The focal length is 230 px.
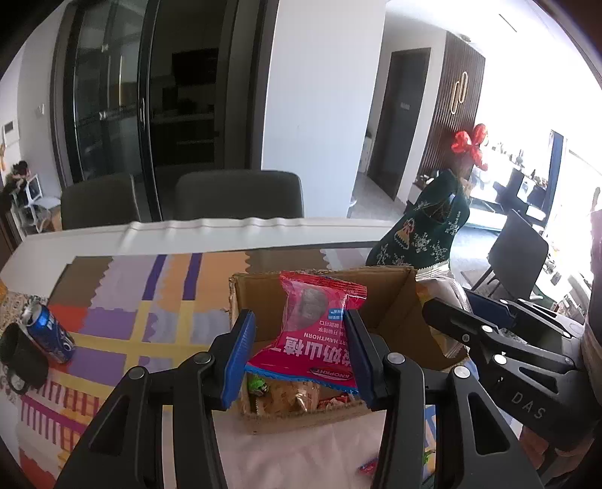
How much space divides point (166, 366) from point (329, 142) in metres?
1.301

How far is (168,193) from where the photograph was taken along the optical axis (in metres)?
2.173

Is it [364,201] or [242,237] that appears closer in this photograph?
[242,237]

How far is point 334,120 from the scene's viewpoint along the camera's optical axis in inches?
44.40

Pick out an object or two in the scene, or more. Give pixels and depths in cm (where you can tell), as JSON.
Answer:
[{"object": "open cardboard box", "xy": [260, 301], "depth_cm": 26.0}, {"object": "blue soda can", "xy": [49, 333]}, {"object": "pink-red hawthorn snack packet", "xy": [312, 331], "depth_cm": 10.4}, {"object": "dark mug", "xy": [21, 357]}]

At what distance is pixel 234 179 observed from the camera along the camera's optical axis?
1.948ft

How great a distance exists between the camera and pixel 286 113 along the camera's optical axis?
1.063 metres

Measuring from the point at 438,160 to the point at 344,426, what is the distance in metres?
2.701

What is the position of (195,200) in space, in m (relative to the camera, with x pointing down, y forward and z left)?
(-0.152, 0.577, 0.281)

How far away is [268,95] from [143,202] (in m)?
1.171

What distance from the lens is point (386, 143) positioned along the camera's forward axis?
9.827 ft

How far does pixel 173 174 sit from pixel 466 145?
3.526 metres

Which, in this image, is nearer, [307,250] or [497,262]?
[307,250]

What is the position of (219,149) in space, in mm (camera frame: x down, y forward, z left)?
(-706, 1365, 523)

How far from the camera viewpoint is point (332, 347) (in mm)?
102

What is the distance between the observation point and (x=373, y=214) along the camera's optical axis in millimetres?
2356

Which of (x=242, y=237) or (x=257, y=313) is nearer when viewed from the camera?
(x=257, y=313)

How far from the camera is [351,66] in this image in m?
0.919
